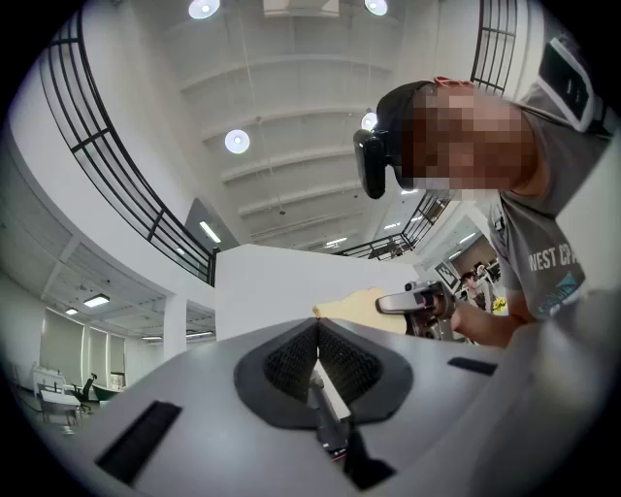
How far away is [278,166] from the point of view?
14.681 ft

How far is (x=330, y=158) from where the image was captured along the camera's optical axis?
15.944 ft

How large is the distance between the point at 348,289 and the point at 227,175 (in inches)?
187.67

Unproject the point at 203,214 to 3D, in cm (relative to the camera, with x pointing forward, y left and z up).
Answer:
(330.8, 286.7, 88.3)

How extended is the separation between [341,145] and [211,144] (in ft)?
13.716

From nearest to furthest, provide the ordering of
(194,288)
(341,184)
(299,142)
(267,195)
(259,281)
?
1. (194,288)
2. (259,281)
3. (299,142)
4. (267,195)
5. (341,184)

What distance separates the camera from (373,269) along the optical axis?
111.48 inches

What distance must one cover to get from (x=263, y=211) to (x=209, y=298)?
12.999 feet

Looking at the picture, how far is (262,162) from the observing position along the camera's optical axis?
416.7 cm

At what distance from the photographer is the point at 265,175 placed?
14.887 feet

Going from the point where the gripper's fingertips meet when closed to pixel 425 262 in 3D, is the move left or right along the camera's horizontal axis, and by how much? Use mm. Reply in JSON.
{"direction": "right", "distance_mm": 3328}

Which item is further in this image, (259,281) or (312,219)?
(312,219)

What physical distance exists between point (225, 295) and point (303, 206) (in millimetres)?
4629

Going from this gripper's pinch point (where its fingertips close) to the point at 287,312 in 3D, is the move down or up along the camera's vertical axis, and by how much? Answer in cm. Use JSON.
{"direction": "down", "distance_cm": 106.4}

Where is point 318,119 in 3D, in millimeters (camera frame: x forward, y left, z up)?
(3607, -209, 3869)

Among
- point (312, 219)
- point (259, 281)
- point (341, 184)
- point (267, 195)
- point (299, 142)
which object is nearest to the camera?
point (259, 281)

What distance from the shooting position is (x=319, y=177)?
5.346 meters

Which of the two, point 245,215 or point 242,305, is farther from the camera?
point 245,215

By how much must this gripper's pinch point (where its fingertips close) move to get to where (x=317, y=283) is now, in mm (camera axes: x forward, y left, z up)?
(2577, -103, -632)

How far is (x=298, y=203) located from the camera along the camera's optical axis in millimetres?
5867

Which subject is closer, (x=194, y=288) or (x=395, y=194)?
(x=194, y=288)

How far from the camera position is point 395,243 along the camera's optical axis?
214.96 inches

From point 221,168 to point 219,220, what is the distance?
1641mm

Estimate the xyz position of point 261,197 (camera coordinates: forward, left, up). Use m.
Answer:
(5.137, 1.871, 1.857)

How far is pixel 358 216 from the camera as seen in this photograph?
25.847 ft

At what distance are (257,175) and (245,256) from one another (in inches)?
117.55

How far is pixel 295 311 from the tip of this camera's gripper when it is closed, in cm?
253.5
